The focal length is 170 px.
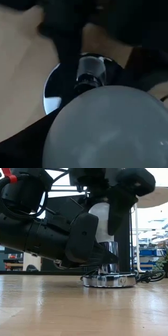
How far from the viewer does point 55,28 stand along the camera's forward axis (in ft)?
0.35

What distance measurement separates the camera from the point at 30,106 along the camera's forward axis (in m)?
0.21

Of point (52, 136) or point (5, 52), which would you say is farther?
point (5, 52)

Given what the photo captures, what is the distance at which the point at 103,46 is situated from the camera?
19.3 cm

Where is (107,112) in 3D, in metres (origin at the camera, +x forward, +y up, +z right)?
(0.067, -0.011, 0.009)

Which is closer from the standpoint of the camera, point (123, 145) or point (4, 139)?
point (123, 145)

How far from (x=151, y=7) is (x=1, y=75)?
0.19 metres

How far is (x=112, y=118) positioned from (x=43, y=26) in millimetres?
73

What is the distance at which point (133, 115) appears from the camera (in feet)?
0.21

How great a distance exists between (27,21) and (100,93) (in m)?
0.15

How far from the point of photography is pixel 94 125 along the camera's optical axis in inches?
2.58

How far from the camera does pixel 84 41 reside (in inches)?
7.59

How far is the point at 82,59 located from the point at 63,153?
0.13m

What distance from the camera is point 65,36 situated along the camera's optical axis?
0.11 metres

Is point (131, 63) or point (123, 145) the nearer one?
point (123, 145)

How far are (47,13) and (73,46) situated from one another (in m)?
0.03

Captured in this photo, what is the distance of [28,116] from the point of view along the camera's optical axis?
0.21 meters

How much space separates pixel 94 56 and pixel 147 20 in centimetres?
13.6

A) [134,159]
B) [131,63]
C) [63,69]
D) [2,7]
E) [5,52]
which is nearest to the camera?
[134,159]

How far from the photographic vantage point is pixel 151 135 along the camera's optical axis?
63 mm

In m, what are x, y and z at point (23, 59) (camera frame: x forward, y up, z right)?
(0.198, 0.027, -0.068)

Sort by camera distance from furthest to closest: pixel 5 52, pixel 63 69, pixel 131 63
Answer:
pixel 5 52 > pixel 131 63 > pixel 63 69

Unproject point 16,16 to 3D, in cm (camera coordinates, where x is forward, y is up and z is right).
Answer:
(18.9, 7.3, -7.2)
